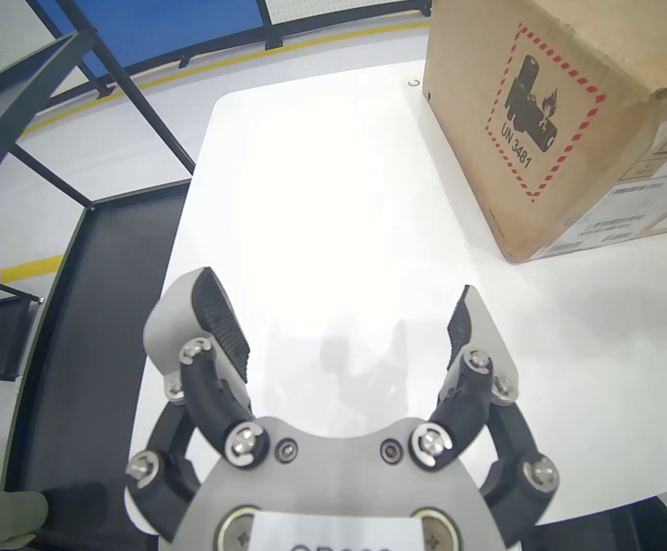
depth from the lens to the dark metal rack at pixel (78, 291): 0.549 metres
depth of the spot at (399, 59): 1.511 metres
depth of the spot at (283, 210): 0.298 metres
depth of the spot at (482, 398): 0.071 metres
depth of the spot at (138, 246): 0.588 metres
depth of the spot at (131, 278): 0.548 metres
